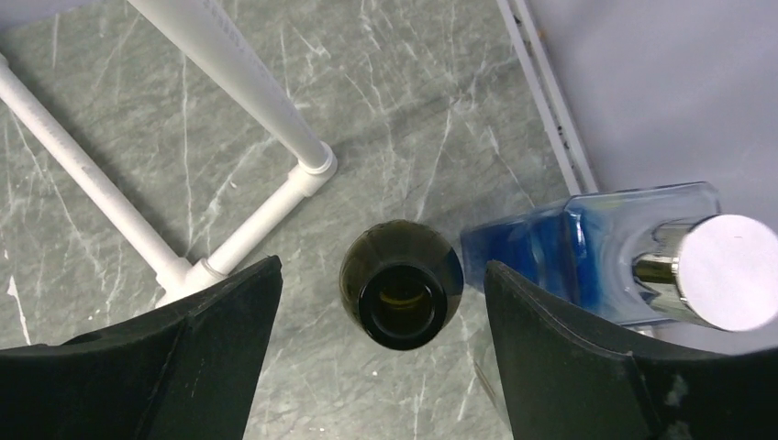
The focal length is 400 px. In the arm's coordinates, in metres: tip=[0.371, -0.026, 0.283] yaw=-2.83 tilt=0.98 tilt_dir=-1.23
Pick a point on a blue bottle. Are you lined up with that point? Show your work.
Blue bottle: at (569, 243)
Spot straight below the gripper: (380, 268)
Offset right in the image ~ 0.071 m
Offset up in the image ~ 0.009 m
Image right, in the arm's axes = (cos(yaw), sin(yaw)) = (cos(-2.83), sin(-2.83)) = (-0.952, -0.307)
Image up, in the arm's axes = (-sin(yaw), cos(yaw)) = (0.307, -0.952)
Move = offset right * image right + offset up * image up = 0.071 * (-0.952, -0.307) + 0.009 * (0.307, -0.952) = (-0.065, -0.030) m
New position = tip + move = (0.371, -0.026) + (-0.065, -0.030) = (0.306, -0.056) m
Distance to move = sqrt((-0.065)**2 + (-0.030)**2) = 0.072 m
Lined up (within 0.02 m)? 0.072 >= 0.02, so no
